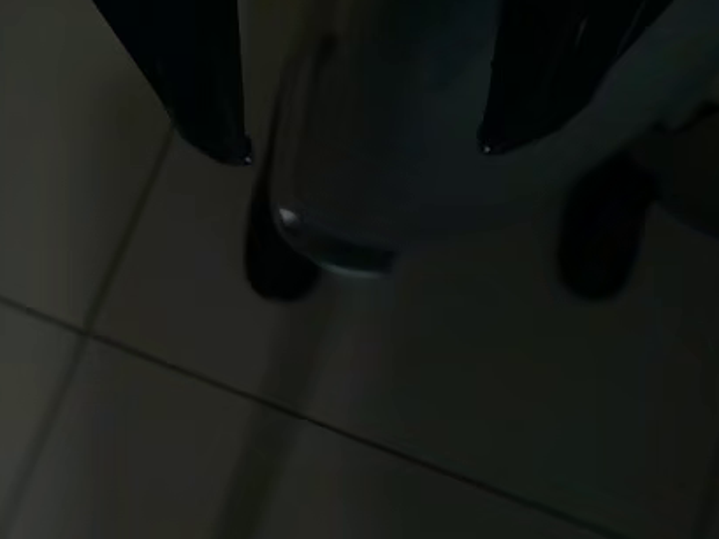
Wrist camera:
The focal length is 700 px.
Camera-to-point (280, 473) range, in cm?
About 63.5 cm.
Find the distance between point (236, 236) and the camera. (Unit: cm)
It's 63.8 cm away.
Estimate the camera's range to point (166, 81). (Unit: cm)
That's 8.4 cm.
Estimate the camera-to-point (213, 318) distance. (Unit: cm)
Maybe 63.2 cm.
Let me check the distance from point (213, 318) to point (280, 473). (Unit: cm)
approx 15.1 cm
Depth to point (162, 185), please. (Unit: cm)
Point (162, 185) sits about 63.2 cm away.
